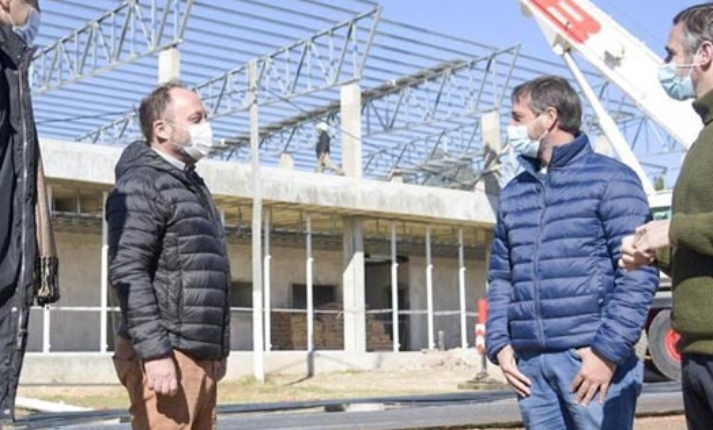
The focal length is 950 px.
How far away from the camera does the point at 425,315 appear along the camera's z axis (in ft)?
86.9

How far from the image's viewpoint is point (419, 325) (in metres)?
26.5

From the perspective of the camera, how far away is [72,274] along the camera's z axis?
20.4 m

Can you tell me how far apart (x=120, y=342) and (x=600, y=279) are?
6.01ft

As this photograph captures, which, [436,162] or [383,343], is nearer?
[383,343]

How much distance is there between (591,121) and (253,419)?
26.6m

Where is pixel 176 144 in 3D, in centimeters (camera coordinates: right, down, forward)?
(-71, -28, 375)

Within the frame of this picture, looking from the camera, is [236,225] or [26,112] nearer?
[26,112]

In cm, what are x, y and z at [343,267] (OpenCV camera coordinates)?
(-33, 133, 2412)

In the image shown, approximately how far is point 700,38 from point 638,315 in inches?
41.2

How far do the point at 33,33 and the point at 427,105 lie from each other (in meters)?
26.4

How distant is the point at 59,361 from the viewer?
17.1 m

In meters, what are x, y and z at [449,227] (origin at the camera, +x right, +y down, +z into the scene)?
(2.49, 0.35, 25.78)

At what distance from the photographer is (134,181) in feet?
11.9

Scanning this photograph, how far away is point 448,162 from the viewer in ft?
115

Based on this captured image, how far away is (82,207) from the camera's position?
2007cm

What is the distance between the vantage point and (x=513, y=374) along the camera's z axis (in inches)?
146

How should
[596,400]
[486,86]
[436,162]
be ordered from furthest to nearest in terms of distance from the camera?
[436,162] > [486,86] > [596,400]

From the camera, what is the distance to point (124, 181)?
364 cm

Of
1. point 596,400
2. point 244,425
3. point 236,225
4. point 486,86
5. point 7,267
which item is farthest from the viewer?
point 486,86

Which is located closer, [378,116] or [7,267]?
[7,267]

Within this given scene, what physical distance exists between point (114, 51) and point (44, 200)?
19630 millimetres

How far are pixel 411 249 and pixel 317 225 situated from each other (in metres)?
3.78
